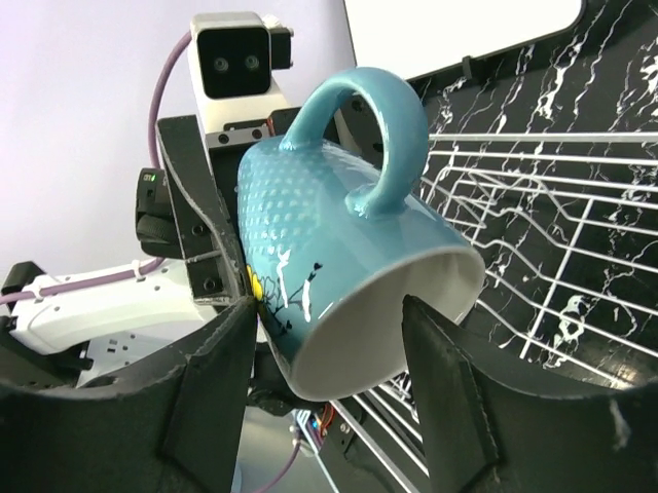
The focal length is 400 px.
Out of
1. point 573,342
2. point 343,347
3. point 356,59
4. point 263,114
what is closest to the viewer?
point 343,347

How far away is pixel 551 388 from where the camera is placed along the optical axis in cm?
6.4

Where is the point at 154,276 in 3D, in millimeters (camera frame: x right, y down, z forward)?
(-164, 24, 370)

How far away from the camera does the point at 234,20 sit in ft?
0.731

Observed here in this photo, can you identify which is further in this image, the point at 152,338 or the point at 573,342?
the point at 152,338

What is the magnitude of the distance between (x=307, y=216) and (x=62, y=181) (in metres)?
0.671

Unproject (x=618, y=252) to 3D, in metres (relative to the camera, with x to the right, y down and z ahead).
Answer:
(0.252, 0.001, 0.352)

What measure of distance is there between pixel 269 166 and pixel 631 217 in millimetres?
346

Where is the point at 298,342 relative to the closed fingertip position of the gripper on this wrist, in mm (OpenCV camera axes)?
(-9, 9, -26)

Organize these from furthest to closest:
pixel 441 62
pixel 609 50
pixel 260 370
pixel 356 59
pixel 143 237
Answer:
pixel 356 59 → pixel 441 62 → pixel 260 370 → pixel 609 50 → pixel 143 237

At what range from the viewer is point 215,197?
189mm

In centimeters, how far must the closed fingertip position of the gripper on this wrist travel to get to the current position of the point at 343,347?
2.5

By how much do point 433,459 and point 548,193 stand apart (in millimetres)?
396

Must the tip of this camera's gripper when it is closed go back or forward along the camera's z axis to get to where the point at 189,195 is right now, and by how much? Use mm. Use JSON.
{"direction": "forward", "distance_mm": 42}

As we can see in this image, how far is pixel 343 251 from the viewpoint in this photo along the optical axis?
0.122m

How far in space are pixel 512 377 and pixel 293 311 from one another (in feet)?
0.228

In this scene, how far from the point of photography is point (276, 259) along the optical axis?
137 millimetres

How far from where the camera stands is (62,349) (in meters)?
0.386

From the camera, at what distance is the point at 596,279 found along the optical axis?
36.0cm

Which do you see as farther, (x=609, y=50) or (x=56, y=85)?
(x=56, y=85)

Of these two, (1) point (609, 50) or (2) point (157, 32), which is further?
(2) point (157, 32)

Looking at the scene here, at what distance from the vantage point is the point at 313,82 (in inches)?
30.21

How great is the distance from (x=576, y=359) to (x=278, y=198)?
0.333 m

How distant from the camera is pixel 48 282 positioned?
37.7 cm

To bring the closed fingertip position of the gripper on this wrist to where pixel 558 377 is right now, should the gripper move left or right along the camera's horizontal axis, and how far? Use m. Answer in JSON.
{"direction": "right", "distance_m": 0.043}

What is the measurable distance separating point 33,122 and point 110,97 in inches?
4.57

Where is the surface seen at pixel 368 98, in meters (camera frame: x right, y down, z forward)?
(0.010, -0.042, 0.112)
